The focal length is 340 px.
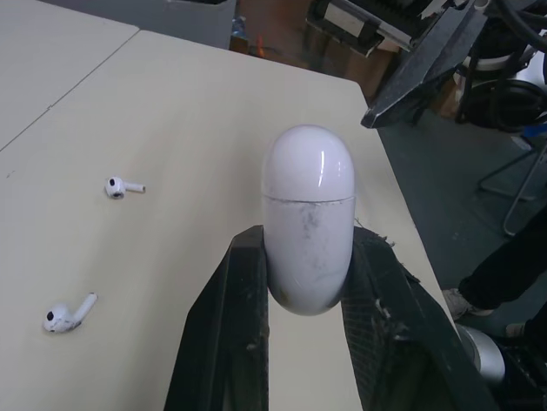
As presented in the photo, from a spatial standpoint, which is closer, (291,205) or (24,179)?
(291,205)

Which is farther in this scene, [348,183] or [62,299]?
[62,299]

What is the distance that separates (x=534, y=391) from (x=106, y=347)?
43.4 cm

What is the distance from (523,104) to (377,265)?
0.901 feet

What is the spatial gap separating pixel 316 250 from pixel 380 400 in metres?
0.03

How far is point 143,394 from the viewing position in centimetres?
18.3

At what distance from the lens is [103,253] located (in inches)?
9.52

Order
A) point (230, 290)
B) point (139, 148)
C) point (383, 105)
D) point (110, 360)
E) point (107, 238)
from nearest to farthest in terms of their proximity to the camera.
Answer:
point (230, 290)
point (383, 105)
point (110, 360)
point (107, 238)
point (139, 148)

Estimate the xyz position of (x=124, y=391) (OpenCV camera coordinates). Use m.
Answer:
(-0.080, 0.100, 0.183)

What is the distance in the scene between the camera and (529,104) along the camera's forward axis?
0.26 meters

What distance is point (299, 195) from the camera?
0.230ft

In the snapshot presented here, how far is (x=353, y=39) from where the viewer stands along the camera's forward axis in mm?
157

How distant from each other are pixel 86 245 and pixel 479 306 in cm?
147.1

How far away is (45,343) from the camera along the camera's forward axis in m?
0.19

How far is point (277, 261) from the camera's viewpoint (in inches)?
2.95

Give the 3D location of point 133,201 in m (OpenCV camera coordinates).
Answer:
(-0.117, -0.003, 0.285)

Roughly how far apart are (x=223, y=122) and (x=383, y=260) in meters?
0.37

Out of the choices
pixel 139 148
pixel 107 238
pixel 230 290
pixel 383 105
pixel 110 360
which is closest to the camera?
pixel 230 290

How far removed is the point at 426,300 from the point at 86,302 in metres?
0.21

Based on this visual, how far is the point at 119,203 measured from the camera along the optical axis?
0.28m

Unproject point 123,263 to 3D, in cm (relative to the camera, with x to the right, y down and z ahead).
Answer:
(-10.6, 4.1, 24.0)

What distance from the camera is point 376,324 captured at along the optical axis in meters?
0.06
